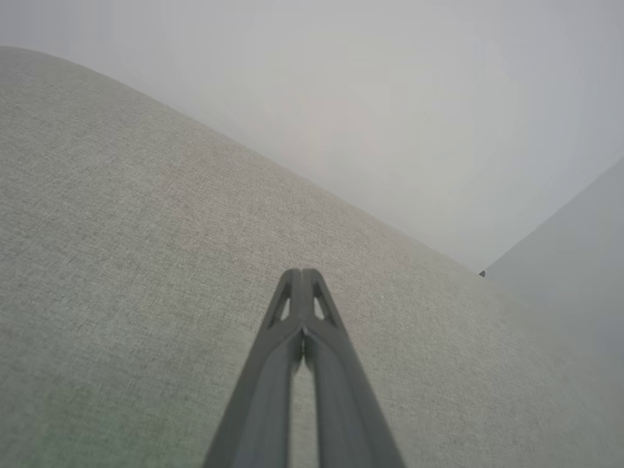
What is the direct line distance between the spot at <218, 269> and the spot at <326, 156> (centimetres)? 42.4 cm
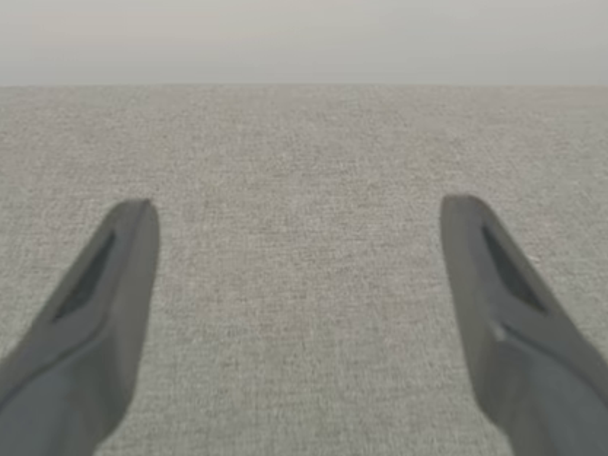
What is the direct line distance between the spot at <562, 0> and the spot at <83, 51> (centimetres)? 43.9 cm
